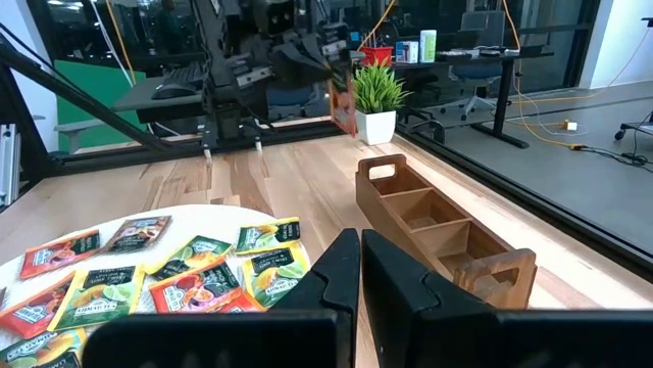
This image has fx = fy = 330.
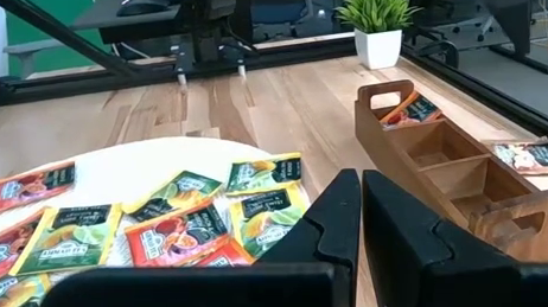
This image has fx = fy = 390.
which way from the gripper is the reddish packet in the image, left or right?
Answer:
left
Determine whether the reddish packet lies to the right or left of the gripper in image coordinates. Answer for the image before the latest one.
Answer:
left
